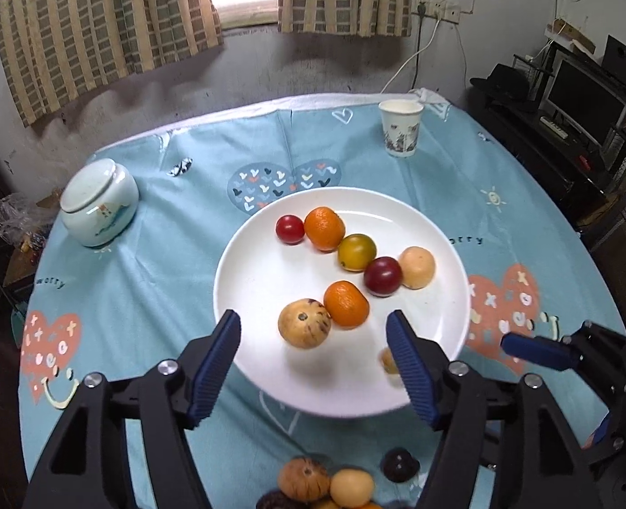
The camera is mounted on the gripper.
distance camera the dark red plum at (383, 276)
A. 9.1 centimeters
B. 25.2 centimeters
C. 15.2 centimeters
B. 25.2 centimeters
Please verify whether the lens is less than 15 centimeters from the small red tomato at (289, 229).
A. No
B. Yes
A. No
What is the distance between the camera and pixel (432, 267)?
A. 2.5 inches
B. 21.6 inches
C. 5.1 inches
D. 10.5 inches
D. 10.5 inches
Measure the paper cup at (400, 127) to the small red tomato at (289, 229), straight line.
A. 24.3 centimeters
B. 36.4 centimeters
A. 24.3 centimeters
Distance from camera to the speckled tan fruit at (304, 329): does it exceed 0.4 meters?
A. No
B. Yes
A. No
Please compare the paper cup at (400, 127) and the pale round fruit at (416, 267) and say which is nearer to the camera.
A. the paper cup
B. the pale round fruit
B. the pale round fruit
